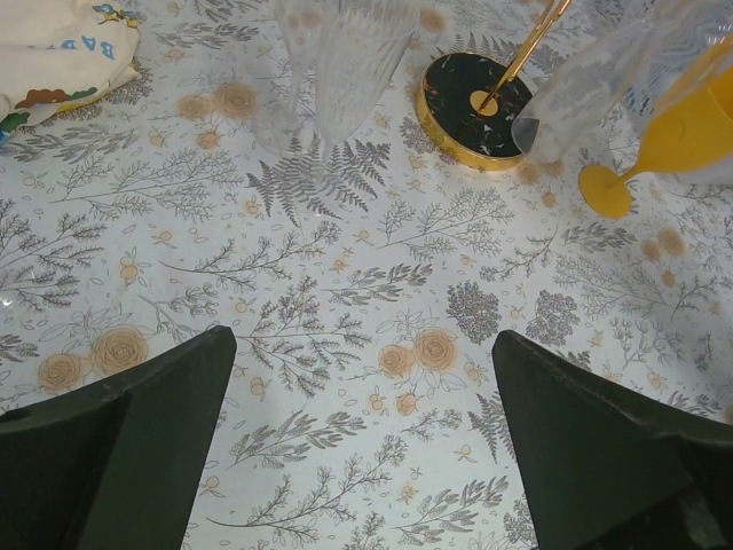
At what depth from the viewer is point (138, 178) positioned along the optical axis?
389 millimetres

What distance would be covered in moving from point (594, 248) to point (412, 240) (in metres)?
0.224

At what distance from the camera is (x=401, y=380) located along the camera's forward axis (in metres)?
0.391

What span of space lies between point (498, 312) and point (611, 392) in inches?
14.12

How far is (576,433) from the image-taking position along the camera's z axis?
90 millimetres

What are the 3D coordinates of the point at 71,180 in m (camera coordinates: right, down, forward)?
(-0.252, -0.085, 0.373)

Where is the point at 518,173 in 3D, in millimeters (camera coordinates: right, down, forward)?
(173, -125, 515)

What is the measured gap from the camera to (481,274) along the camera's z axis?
0.452 m

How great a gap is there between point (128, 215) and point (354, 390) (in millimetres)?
242

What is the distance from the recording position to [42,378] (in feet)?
1.044

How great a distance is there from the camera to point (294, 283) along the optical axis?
395mm

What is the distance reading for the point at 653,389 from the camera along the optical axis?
461 millimetres

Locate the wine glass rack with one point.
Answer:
(464, 99)

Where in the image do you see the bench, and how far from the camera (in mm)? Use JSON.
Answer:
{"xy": [344, 297], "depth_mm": 403}

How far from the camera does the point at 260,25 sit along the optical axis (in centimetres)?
48.7

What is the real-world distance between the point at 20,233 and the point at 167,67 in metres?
0.210

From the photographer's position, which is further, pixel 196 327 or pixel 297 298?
pixel 297 298

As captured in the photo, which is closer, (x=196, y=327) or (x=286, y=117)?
(x=196, y=327)

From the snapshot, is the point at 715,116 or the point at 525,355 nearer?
the point at 525,355
